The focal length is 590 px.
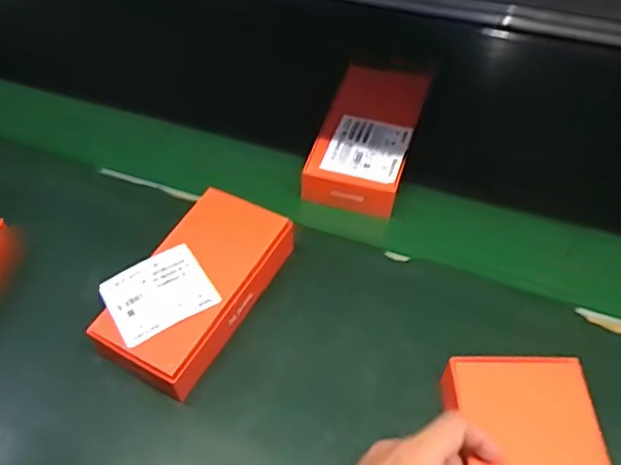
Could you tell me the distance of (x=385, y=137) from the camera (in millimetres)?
623

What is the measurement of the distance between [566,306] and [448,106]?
0.38 m

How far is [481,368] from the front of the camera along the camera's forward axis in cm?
45.1

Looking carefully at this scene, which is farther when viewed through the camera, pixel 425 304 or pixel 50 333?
pixel 50 333

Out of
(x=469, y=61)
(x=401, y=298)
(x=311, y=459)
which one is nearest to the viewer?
(x=311, y=459)

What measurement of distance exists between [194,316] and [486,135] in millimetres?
537

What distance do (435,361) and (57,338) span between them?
42.6 centimetres

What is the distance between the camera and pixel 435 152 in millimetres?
863

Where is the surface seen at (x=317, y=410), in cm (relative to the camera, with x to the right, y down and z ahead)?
(0.5, 13.8, 45.0)

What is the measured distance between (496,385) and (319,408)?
0.13m

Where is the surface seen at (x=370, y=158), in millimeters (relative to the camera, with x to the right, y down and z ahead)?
(57, -71, 599)

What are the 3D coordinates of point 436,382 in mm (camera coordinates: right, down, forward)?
(98, 119, 470)

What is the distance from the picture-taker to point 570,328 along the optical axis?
1.742 ft

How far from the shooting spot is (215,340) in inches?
18.61

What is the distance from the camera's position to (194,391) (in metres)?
0.47

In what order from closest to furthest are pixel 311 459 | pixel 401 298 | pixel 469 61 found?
pixel 311 459
pixel 401 298
pixel 469 61

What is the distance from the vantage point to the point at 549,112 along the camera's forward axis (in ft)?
2.66

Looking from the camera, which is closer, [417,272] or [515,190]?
[417,272]

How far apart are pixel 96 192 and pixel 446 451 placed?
19.28 inches

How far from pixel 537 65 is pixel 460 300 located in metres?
0.41

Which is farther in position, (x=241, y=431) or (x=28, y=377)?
(x=28, y=377)

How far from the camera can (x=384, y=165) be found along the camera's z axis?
59.6cm

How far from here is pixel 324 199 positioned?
0.60 metres
